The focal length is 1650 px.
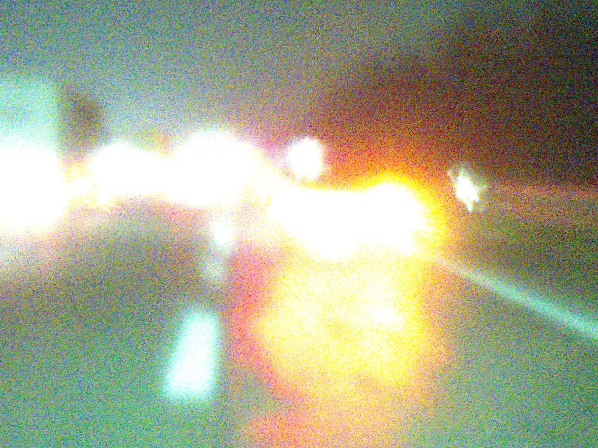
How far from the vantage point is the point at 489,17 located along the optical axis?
78.2 feet

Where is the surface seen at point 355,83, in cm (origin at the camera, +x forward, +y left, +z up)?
(2392, -82, 203)

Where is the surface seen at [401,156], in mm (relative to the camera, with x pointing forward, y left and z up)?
(23900, -1481, 979)

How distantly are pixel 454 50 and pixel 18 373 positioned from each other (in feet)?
42.2

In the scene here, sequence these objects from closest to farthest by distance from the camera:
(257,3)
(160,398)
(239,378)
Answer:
(160,398)
(239,378)
(257,3)

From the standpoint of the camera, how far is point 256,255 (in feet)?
78.7

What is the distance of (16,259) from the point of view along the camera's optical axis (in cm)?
2385

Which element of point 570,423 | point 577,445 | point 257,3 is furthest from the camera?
point 257,3

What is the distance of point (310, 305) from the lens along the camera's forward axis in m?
24.1

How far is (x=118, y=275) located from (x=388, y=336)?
4023 millimetres

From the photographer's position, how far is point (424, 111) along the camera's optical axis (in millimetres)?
23945

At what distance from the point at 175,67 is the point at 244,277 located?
319 cm

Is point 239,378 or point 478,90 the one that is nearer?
point 239,378

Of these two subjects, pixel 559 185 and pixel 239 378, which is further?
pixel 559 185

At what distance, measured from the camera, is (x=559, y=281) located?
2404 cm

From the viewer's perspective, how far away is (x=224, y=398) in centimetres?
1127

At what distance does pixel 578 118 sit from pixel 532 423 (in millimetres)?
14484

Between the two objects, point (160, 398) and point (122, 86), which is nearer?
point (160, 398)

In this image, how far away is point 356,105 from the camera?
2392 centimetres

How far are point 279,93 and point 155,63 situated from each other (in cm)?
183

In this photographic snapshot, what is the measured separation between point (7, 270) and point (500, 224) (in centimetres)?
715

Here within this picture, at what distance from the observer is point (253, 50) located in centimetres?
2384

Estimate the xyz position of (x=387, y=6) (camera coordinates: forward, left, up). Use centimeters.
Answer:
(2381, -128, 313)
